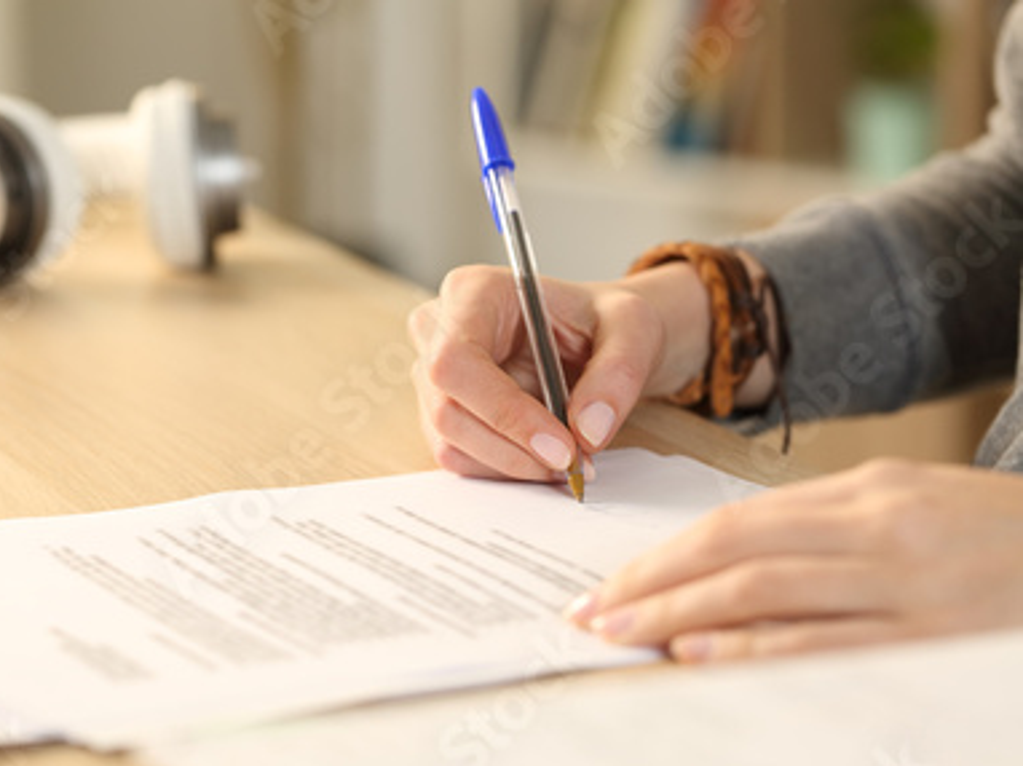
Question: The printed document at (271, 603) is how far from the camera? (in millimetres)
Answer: Close to 726 millimetres.

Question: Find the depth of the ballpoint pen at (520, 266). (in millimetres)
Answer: About 846 millimetres.

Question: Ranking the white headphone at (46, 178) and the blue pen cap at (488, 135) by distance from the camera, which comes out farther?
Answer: The white headphone is farther.

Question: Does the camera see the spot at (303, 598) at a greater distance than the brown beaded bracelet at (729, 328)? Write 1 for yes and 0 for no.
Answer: 0

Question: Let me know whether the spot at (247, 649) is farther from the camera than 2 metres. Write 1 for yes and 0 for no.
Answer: 0

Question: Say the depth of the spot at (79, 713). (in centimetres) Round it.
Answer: Around 67 centimetres.

